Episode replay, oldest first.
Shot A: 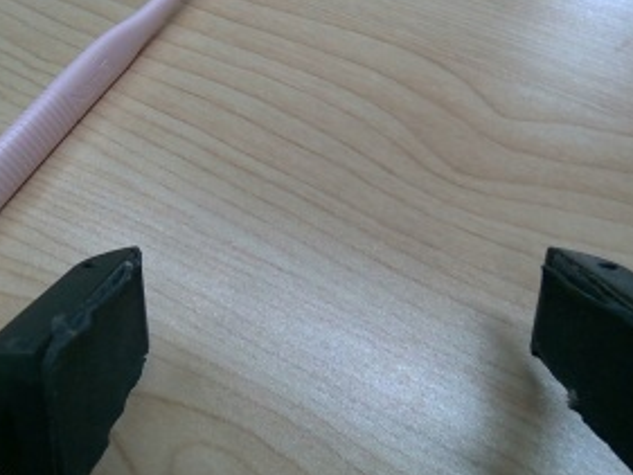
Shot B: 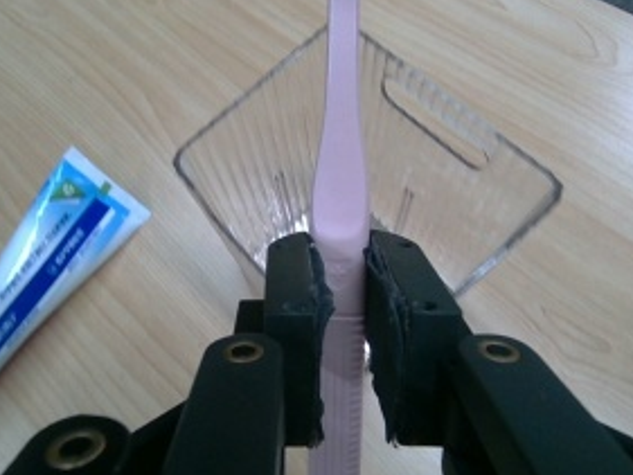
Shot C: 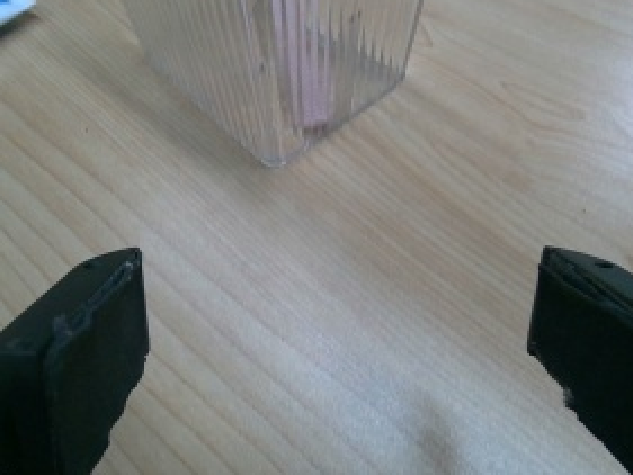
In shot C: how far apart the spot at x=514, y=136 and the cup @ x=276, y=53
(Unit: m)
0.109 meters
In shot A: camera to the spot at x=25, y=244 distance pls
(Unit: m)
0.125 meters
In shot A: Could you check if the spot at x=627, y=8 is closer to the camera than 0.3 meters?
yes
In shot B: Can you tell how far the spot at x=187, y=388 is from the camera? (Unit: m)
0.253 meters
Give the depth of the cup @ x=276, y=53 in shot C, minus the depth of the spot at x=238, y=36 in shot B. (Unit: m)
-0.208 meters
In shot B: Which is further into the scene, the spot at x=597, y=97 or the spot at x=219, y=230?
the spot at x=597, y=97
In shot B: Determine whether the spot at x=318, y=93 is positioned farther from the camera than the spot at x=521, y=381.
yes
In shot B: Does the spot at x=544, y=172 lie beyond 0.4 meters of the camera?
no
